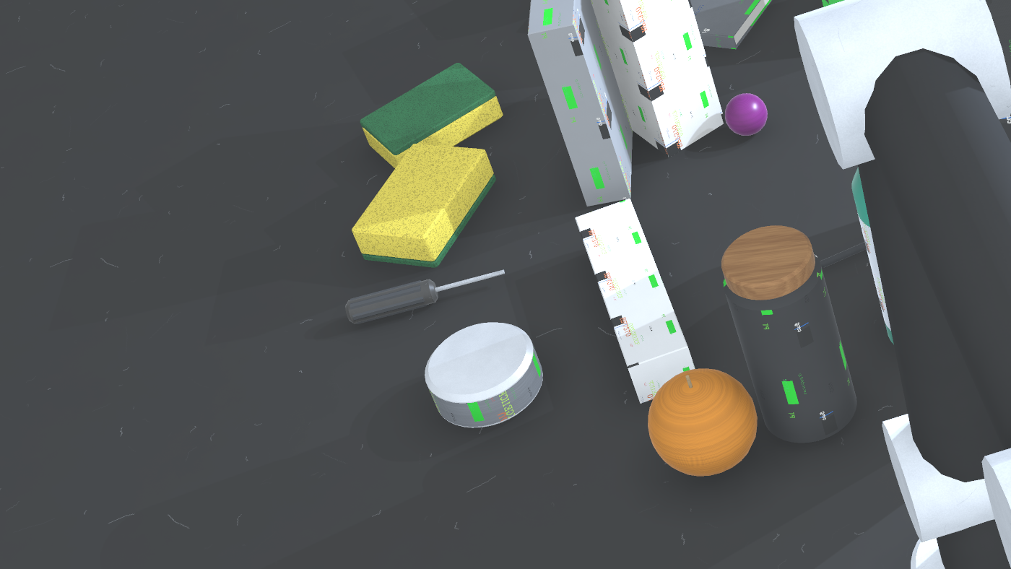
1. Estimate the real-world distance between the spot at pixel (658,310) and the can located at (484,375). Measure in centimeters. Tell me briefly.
Roughly 14 centimetres in a straight line.
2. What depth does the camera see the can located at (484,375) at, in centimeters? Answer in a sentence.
The camera is 167 centimetres from the can located at (484,375).
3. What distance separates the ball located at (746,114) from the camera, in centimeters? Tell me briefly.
Roughly 183 centimetres.
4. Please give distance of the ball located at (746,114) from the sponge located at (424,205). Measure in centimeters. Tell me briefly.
Around 27 centimetres, point to point.
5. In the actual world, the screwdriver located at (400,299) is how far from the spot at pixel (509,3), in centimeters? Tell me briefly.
Roughly 42 centimetres.
